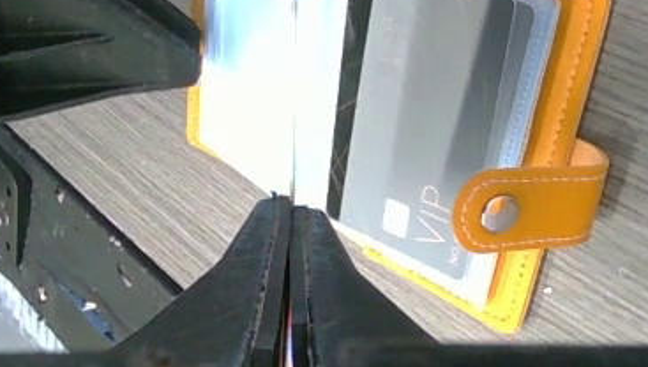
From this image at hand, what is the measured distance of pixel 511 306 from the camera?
223 millimetres

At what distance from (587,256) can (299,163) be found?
10.2 cm

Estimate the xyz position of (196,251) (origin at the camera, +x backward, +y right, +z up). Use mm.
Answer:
(-342, -57, -30)

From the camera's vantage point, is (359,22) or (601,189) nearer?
(601,189)

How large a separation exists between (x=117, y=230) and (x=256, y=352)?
33.2cm

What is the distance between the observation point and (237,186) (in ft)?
1.013

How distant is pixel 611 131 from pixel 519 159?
24 millimetres

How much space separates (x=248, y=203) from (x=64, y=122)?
14.6 cm

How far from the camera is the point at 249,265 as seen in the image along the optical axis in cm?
10.6

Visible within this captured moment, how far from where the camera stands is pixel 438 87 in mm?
215

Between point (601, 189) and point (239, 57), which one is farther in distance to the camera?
point (239, 57)

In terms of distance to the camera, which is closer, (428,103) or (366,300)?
(366,300)

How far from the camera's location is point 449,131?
0.218 m

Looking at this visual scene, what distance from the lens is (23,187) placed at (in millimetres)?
442

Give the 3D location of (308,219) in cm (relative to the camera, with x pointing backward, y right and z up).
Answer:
(-13.0, -0.3, -0.6)

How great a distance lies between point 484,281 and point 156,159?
17.6 cm

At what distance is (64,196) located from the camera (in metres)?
0.420

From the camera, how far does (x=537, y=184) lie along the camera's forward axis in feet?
0.585

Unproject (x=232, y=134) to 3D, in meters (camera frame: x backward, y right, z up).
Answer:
(-0.291, -0.035, 0.019)

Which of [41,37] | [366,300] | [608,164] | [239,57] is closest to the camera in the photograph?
[366,300]

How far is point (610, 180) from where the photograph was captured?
0.198 metres

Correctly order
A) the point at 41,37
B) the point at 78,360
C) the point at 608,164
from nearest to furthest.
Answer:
the point at 78,360
the point at 608,164
the point at 41,37
